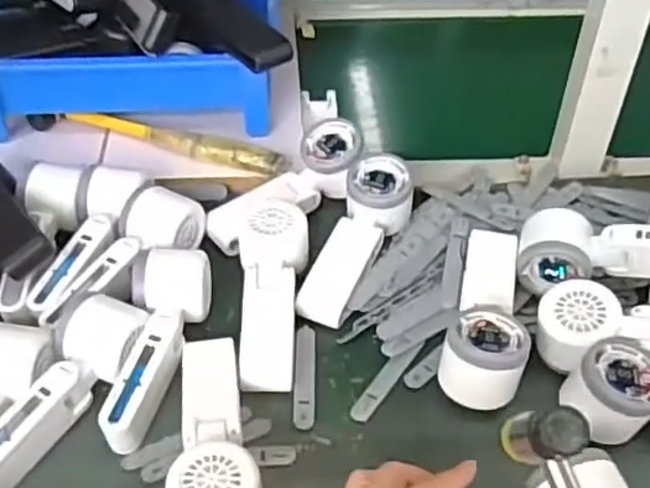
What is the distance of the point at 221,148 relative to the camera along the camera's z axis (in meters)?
0.71

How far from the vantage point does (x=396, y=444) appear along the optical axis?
0.52 meters

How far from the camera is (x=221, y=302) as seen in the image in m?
0.63

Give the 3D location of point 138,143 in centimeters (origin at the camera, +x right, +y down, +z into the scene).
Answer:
(-18.4, -9.9, 74.1)

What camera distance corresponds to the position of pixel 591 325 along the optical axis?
53.0 centimetres

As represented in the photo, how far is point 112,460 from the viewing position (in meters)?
0.52

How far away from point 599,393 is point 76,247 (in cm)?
41.6

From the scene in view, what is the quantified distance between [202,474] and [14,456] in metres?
0.14

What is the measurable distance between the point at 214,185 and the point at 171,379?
0.22m

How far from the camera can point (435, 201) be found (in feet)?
2.26

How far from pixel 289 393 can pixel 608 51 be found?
1.267 feet

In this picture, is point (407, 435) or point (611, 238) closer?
point (407, 435)

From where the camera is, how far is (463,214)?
2.210 feet

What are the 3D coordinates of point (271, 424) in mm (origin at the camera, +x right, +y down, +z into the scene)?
(-39, 132, 534)

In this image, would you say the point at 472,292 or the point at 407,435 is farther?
the point at 472,292

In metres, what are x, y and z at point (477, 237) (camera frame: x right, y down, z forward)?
(0.131, -0.005, 0.643)

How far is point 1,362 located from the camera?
0.53 meters

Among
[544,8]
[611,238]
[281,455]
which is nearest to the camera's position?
[281,455]

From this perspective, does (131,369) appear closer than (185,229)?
Yes

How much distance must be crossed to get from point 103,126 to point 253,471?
444 mm

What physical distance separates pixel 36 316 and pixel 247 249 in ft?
0.57

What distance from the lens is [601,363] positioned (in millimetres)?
505

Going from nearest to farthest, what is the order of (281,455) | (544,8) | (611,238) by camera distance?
(281,455) < (611,238) < (544,8)
